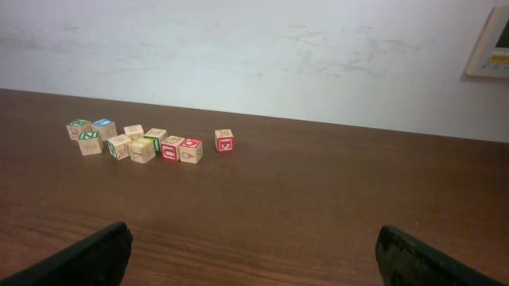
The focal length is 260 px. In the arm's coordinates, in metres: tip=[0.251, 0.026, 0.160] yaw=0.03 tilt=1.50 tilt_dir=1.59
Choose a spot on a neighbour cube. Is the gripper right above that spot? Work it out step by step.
Neighbour cube: at (91, 143)
Going straight down, the gripper lands: below the picture
Offset right in the picture ≈ -0.270 m
Offset up in the picture ≈ 0.314 m
Picture right, in the arm's axes = (cos(yaw), sin(yaw)) = (cos(0.03), sin(0.03)) = (1.000, 0.030)
Picture up, in the arm's axes = (-sin(yaw), cos(yaw)) = (-0.030, 1.000)
Move = offset right * picture right + offset up * picture up = -0.270 * (1.000, 0.030) + 0.314 * (-0.030, 1.000) = (-0.279, 0.306) m
Goal = tip + move = (0.251, 0.026) + (-0.279, 0.306) = (-0.028, 0.332) m
Distance to move = sqrt((-0.279)^2 + 0.306^2) = 0.414 m
Lined up (within 0.02 m)? 0.414 >= 0.02, so no
